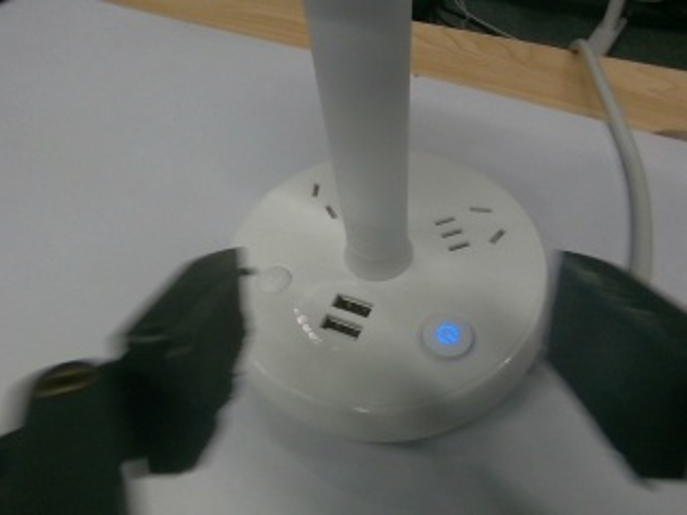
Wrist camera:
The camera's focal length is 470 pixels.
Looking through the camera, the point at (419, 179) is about 187 mm away.
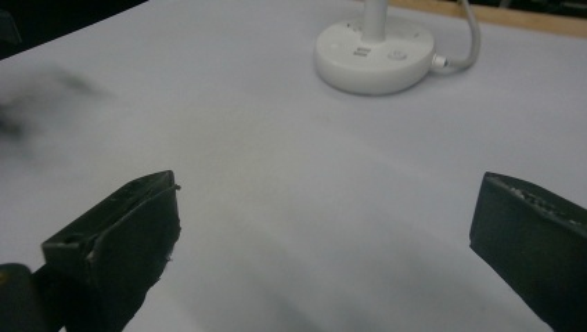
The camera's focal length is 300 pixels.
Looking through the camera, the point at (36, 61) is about 416 mm away.
